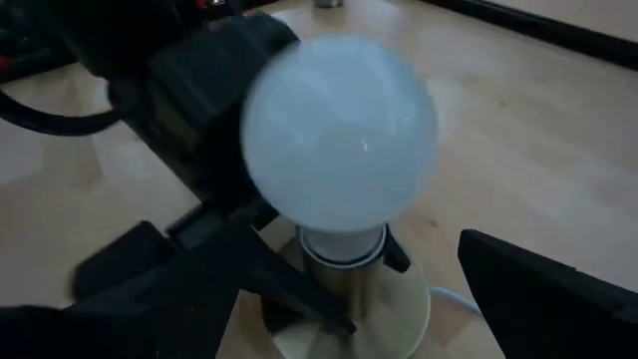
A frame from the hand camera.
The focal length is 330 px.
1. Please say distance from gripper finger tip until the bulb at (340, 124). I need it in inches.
Around 1.6 inches.
